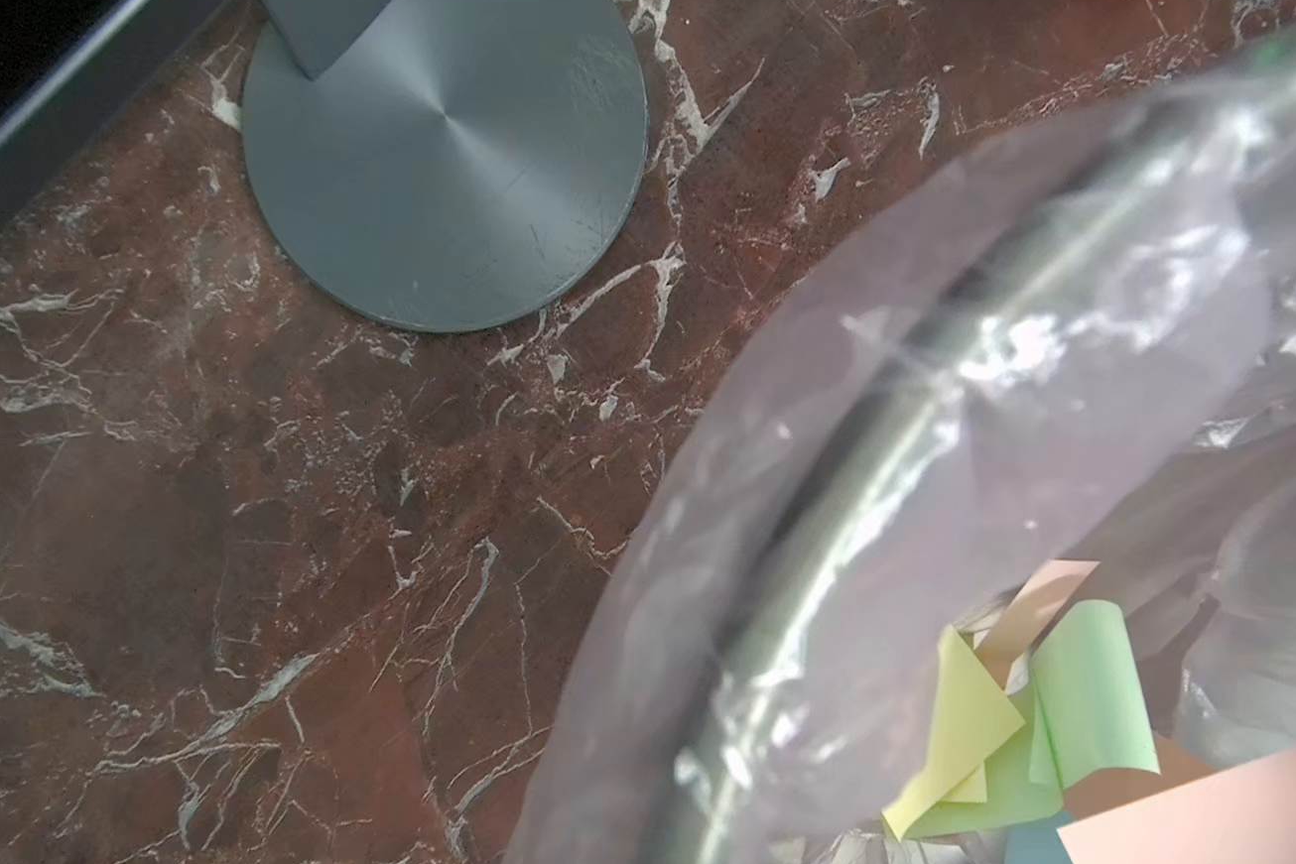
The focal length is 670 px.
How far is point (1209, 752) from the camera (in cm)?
19.6
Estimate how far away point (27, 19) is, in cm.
14.1
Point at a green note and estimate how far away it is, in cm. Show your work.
Location: (1087, 684)
Edge pixels: (1069, 612), (1106, 768)
Apparent span = sqrt((1106 - 1069)^2 + (768 - 612)^2) = 160 px
True span: about 4.9 cm
Distance = focal length * true span / apparent span = 670 * 4.9 / 160 = 20.5 cm
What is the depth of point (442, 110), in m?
0.327
